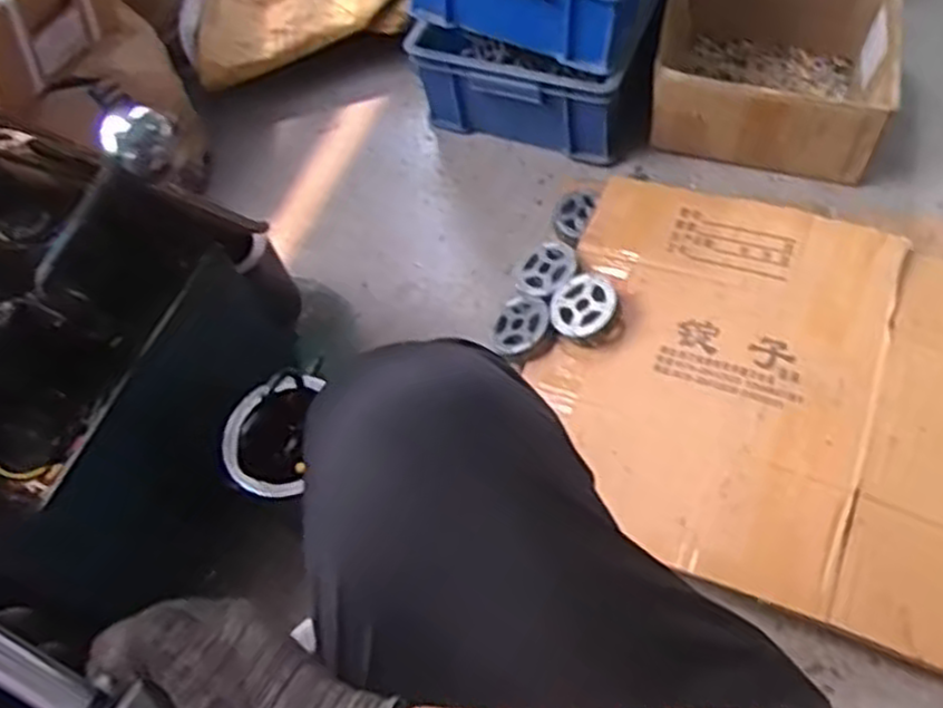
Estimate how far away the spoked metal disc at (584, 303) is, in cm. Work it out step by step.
Endpoints: (584, 272), (584, 342)
Actual span: about 8.0 cm
Span in the image = 342 - 272 = 70 px
Focal length: about 840 px
Distance from the camera = focal length * actual span / span in the image = 840 * 8.0 / 70 = 96.0 cm
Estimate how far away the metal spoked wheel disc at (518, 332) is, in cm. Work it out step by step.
Endpoints: (521, 295), (521, 359)
Actual span: about 7.4 cm
Span in the image = 359 - 295 = 64 px
Distance from the camera = focal length * actual span / span in the image = 840 * 7.4 / 64 = 97.1 cm
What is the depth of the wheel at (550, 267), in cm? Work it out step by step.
Endpoints: (522, 293), (571, 246)
Actual span: about 8.1 cm
Span in the image = sqrt((571 - 522)^2 + (293 - 246)^2) = 68 px
Distance from the camera = focal length * actual span / span in the image = 840 * 8.1 / 68 = 100.1 cm
